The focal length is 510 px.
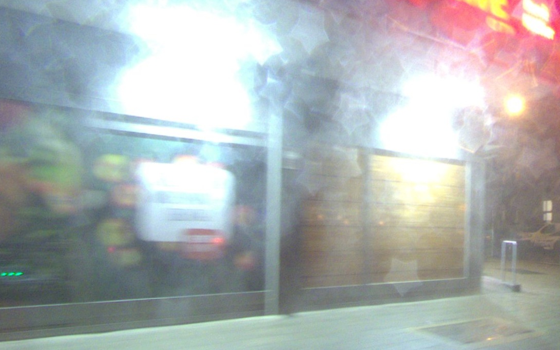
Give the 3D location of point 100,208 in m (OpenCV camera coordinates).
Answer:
(-2.06, 0.39, 6.19)

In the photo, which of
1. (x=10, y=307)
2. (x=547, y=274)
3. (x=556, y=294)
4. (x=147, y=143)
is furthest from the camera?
(x=547, y=274)

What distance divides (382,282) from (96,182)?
450 cm

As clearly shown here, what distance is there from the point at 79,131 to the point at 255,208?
7.67 feet

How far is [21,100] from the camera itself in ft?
19.3

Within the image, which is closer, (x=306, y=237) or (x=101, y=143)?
(x=101, y=143)

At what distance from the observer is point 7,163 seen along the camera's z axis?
18.9 feet

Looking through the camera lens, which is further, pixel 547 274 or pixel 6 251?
pixel 547 274

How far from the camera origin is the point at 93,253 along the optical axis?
239 inches

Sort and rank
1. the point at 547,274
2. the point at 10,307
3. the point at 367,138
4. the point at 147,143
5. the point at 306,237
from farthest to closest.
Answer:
the point at 547,274
the point at 367,138
the point at 306,237
the point at 147,143
the point at 10,307

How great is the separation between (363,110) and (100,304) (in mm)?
4639

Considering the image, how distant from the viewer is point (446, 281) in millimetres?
8759

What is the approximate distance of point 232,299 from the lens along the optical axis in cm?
679

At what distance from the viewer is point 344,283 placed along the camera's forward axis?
771 centimetres

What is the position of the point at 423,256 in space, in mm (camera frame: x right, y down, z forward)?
(2507, 1365, 8578)

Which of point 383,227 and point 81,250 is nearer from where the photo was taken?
point 81,250

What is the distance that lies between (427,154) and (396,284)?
2282 millimetres

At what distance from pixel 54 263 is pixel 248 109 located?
302 centimetres

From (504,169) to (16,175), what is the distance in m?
50.4

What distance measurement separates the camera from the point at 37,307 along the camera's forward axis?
18.8ft

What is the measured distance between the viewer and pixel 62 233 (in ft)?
19.4

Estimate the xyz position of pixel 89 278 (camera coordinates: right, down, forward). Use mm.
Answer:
(-2157, 1148, 6033)

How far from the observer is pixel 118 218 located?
6.26 m
